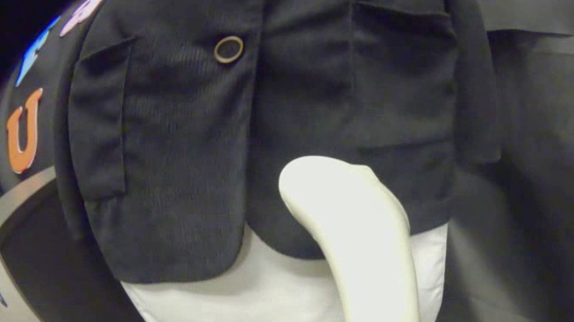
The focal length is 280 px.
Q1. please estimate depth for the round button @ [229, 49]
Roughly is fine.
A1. 0.19 meters.

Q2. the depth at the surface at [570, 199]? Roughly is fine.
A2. 0.26 meters.

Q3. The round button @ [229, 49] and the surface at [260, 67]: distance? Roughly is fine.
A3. 0.03 meters.

